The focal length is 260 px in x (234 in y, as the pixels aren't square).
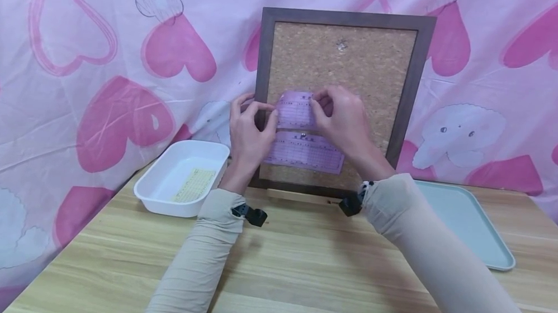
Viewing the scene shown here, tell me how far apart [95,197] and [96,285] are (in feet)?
0.72

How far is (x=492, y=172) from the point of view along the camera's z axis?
0.69m

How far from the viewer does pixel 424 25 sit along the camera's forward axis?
0.45 m

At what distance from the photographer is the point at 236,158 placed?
1.490ft

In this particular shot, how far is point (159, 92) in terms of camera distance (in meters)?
0.59

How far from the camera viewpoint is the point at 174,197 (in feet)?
1.94

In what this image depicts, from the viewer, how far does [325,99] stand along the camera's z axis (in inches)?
19.51

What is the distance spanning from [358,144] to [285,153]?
0.556 ft

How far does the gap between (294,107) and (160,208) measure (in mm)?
365

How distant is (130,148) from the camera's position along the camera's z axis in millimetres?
613

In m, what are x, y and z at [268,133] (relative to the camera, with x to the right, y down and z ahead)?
(-0.019, -0.047, 0.474)

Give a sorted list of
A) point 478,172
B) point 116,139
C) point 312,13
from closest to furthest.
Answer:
point 312,13
point 116,139
point 478,172

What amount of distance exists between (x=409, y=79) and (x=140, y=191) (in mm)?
587

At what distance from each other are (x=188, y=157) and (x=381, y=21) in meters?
0.55

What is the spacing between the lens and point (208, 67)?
57.1 cm

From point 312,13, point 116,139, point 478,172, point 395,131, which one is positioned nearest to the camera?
point 312,13

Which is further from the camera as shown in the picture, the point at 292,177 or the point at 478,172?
the point at 478,172

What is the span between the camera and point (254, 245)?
0.52 m

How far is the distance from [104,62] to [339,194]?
1.843 feet

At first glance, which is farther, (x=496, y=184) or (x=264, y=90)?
(x=496, y=184)

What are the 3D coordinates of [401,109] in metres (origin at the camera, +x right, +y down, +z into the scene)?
(0.232, -0.100, 0.501)

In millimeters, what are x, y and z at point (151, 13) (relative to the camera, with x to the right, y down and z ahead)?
(-252, -314, 487)

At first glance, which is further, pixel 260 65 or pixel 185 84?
pixel 185 84
